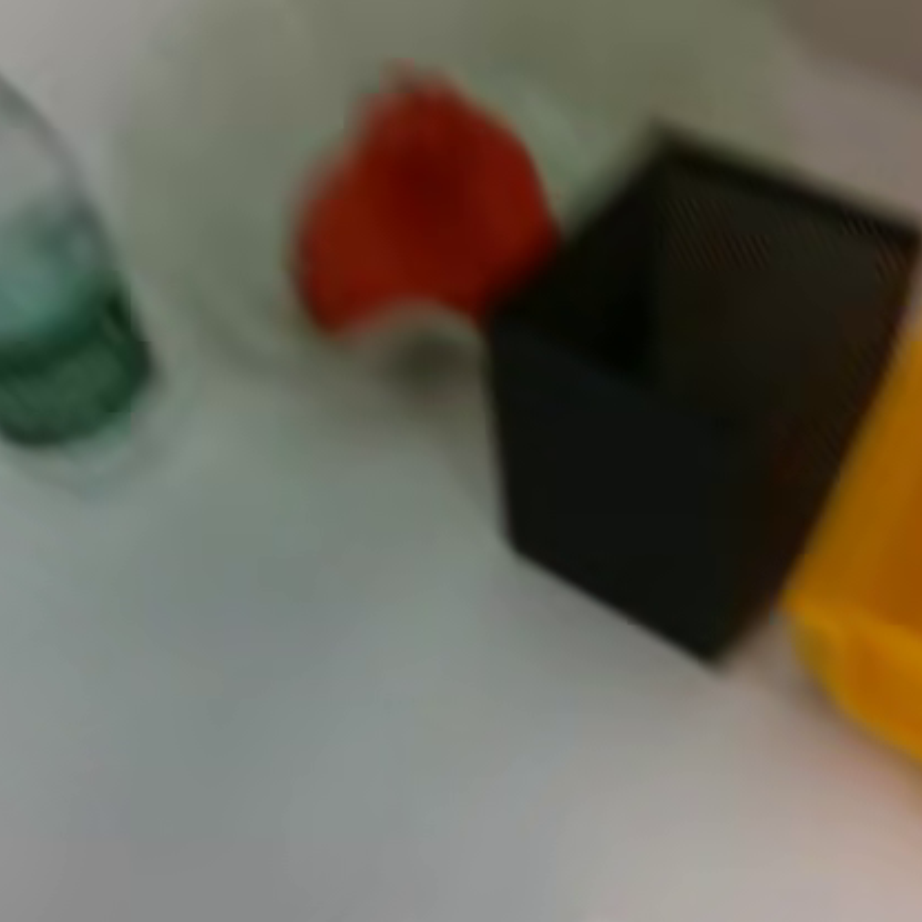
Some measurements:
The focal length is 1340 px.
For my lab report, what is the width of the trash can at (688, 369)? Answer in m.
0.09 meters
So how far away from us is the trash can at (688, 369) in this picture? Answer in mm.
382 millimeters
